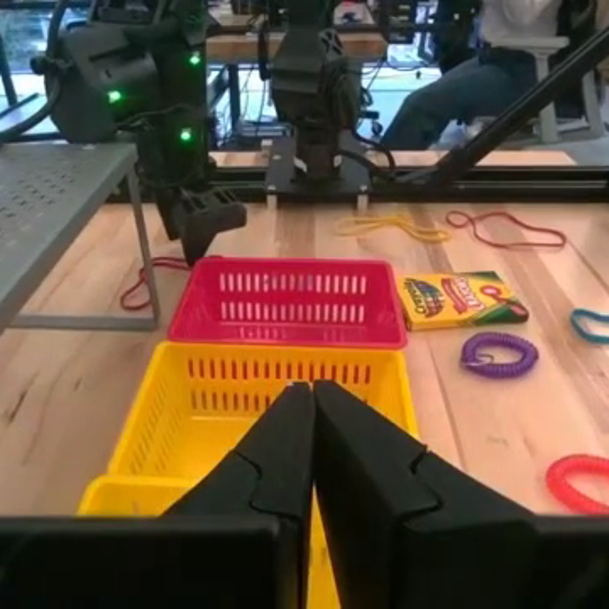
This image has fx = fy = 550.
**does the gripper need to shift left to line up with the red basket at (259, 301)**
Yes

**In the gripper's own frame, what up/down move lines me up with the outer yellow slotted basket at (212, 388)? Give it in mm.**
Down 116 mm

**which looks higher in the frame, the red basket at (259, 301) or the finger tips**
The red basket at (259, 301)

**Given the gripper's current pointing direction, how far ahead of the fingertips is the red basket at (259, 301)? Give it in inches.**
12.9 in

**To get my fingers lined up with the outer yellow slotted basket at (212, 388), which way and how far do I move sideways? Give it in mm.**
Left 46 mm

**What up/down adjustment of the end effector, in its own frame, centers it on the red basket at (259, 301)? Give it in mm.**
Down 92 mm

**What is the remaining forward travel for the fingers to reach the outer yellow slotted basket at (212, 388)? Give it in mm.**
224 mm

